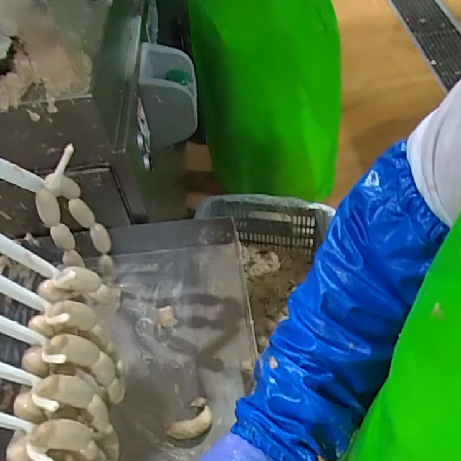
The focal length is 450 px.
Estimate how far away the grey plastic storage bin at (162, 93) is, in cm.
91.1
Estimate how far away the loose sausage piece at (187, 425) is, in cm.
64.1
